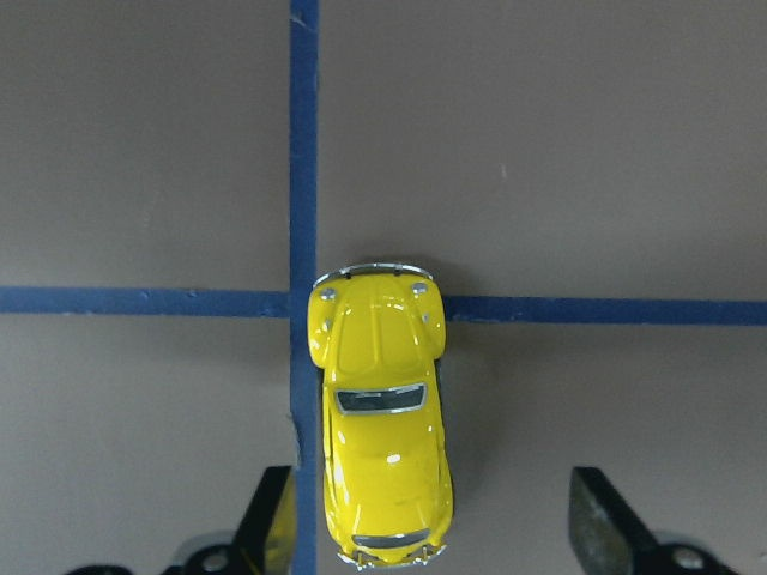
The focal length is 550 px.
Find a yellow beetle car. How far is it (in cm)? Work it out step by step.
Position in the image: (376, 314)
Opposite edges: (323, 418), (440, 411)
Apparent size = sqrt((440 - 323)**2 + (418 - 411)**2) = 117 px
Actual size ~ 3.8 cm
Distance = focal length * actual size / apparent size = 550 * 3.8 / 117 = 17.9 cm
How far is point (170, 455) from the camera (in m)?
0.21
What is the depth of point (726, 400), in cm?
21.8
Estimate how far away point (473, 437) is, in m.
0.22
